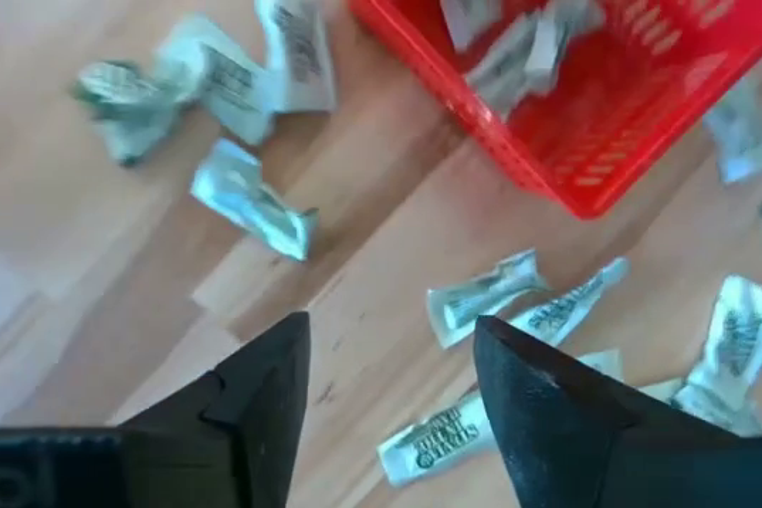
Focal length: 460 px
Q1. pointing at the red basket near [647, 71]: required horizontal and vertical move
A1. 0.13 m to the right, 0.07 m up

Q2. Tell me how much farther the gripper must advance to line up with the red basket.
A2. 0.14 m

